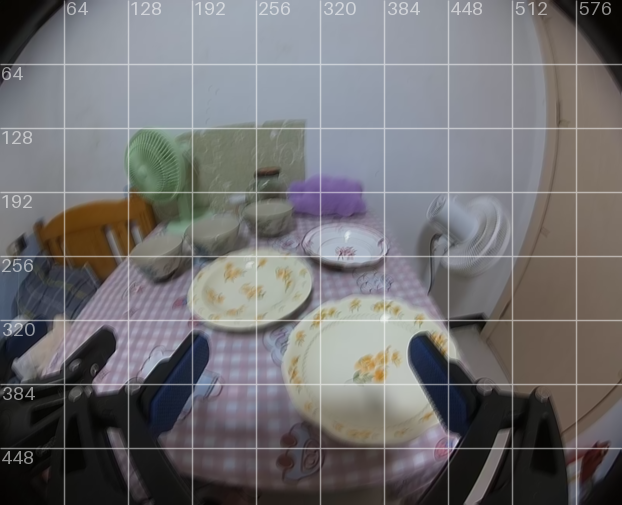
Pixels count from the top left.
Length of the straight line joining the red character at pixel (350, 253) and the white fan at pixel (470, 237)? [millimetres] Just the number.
418
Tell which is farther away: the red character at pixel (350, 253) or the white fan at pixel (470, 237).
white fan
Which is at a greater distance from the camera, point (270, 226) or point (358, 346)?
point (270, 226)
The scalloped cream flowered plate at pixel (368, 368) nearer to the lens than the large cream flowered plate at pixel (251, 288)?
Yes
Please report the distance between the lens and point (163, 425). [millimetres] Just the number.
59
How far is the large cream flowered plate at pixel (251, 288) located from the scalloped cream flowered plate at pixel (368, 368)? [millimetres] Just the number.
238
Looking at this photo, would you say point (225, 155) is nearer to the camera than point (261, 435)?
No
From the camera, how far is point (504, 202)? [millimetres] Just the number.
750
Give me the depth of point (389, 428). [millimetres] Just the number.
191
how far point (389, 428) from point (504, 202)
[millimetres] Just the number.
1043
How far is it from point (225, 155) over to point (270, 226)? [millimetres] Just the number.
331
